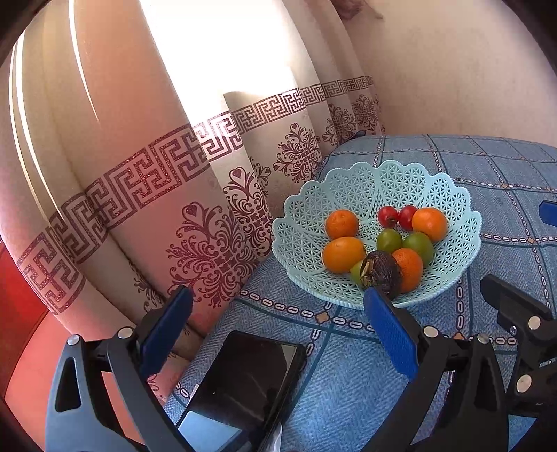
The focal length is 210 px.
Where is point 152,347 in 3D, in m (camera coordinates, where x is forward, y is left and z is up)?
(0.064, 0.048, -0.047)

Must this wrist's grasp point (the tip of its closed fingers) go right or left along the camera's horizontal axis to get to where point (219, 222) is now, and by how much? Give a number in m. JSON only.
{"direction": "left", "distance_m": 0.056}

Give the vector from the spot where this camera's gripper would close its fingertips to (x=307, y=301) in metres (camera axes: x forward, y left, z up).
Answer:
(0.068, -0.031, -0.036)

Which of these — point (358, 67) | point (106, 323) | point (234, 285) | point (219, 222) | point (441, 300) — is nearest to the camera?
point (106, 323)

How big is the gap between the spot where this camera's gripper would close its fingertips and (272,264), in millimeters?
116

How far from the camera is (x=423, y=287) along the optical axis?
0.14m

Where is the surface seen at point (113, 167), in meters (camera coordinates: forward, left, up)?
(0.145, 0.145, 0.054)

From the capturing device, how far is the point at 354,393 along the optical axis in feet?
0.37

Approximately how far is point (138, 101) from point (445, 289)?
0.27m

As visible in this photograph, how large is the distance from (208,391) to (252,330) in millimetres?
77

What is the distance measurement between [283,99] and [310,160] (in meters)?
0.14

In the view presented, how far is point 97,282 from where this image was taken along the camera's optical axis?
0.13m

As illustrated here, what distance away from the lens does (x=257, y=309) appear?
8.20 inches

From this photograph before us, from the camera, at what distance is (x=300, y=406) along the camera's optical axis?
0.12 m

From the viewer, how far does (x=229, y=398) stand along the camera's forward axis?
12.7cm

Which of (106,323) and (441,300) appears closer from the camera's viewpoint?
(106,323)

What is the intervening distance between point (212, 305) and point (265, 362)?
10.6 centimetres

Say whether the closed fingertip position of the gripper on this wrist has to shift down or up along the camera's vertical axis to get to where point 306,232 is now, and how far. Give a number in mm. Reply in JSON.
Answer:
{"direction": "up", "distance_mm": 30}

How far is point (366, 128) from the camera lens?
0.70m

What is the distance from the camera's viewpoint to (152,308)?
17.0cm

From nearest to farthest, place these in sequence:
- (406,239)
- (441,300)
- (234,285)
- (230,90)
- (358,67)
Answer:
1. (441,300)
2. (406,239)
3. (234,285)
4. (230,90)
5. (358,67)

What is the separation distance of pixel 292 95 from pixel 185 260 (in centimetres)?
35.9

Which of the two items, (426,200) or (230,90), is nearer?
(426,200)

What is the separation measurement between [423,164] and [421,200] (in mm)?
145

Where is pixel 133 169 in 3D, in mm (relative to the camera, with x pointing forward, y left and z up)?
(156, 128, 53)

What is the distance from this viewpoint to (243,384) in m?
0.14

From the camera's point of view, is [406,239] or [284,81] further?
[284,81]
